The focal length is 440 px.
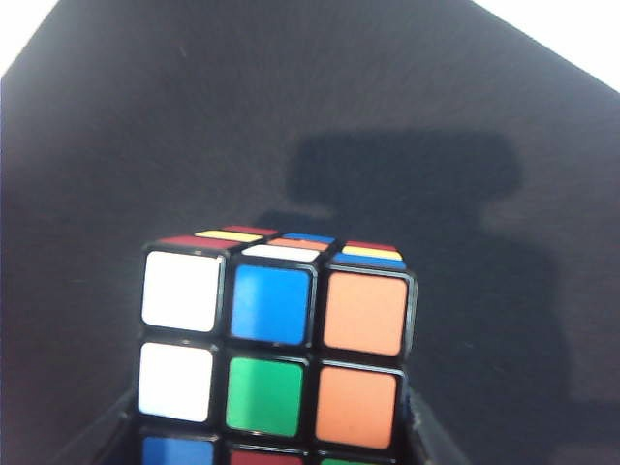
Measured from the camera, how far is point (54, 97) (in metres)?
0.184

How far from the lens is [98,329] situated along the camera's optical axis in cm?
17.5

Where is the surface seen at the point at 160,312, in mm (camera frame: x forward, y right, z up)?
(90, -32, -17)

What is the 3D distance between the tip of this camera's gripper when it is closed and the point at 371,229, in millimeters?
83

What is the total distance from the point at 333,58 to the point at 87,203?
0.373 ft

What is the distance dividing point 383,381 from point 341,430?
1.3 centimetres

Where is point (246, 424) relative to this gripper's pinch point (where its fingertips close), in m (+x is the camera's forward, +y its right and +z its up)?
(-0.007, -0.005, -0.002)

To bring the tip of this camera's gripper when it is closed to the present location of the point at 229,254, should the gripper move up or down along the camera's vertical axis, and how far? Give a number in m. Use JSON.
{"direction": "up", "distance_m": 0.032}

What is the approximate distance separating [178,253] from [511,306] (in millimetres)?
119

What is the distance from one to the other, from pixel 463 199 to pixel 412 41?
63 mm

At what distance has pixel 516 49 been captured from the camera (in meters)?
0.162

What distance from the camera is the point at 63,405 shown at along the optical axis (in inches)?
6.86

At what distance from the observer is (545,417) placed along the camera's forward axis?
0.498ft

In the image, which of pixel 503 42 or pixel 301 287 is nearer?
pixel 301 287

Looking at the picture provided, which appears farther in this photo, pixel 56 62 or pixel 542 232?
pixel 56 62

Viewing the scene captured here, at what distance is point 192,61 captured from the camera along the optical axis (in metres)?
0.177

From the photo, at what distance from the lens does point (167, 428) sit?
89 millimetres

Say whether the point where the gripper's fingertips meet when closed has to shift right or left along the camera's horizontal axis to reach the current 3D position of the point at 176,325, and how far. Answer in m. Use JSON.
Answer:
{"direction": "left", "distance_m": 0.019}

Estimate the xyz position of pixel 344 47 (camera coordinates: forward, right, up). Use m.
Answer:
(0.170, 0.011, 0.070)

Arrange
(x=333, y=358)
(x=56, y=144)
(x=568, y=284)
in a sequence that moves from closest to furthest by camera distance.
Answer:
(x=333, y=358) < (x=568, y=284) < (x=56, y=144)

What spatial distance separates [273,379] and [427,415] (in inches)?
1.24

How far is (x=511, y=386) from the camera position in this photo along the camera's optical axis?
15.4 centimetres

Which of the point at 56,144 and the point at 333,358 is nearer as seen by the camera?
the point at 333,358

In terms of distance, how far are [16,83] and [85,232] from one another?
7.2 cm

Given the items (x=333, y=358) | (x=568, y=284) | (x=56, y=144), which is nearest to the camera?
(x=333, y=358)

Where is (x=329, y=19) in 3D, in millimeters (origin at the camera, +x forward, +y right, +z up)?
(171, 6, 82)

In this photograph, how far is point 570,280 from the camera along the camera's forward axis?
0.154m
